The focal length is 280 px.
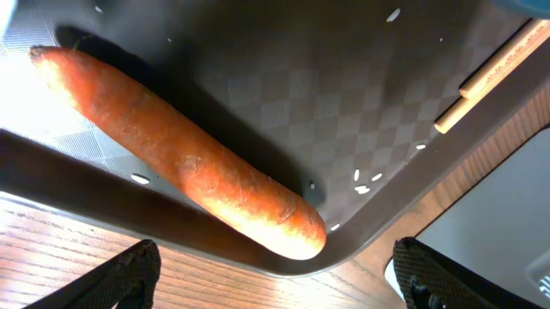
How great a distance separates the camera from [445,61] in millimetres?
136

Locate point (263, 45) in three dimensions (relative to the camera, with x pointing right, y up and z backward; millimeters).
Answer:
(-5, 41, -104)

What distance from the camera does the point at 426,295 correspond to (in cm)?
7.6

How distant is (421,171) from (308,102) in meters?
0.090

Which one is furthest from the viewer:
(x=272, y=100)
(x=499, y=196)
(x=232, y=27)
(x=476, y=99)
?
(x=499, y=196)

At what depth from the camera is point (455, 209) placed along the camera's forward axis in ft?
0.719

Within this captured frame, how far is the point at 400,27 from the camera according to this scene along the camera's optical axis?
11.8 centimetres

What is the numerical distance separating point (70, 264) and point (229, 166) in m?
0.096

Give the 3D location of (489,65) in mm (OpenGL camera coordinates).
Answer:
(110, 47, -144)

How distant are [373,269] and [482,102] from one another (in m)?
0.153

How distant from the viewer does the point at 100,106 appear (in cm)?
8.0

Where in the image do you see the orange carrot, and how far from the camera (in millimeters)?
(180, 154), 94 millimeters

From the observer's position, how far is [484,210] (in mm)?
206

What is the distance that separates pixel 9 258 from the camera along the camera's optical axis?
0.118 meters

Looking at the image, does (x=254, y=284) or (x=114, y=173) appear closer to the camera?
(x=114, y=173)

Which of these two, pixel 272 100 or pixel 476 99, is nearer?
pixel 272 100

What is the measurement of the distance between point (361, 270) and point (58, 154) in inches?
8.62

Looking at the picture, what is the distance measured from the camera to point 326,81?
0.120 m
